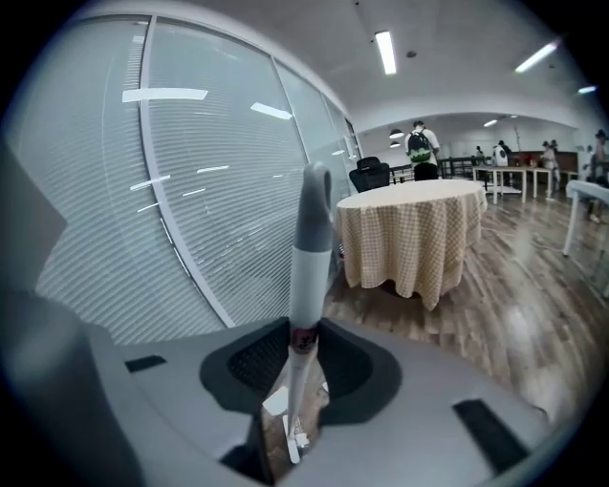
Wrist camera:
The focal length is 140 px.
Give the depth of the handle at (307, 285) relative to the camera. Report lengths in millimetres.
93 mm
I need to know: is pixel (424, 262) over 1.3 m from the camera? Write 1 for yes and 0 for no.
0
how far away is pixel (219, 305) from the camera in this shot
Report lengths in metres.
0.53 m
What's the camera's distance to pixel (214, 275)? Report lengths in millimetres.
557 mm
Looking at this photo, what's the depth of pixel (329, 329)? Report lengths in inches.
4 in
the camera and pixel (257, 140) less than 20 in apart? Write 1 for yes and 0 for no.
0
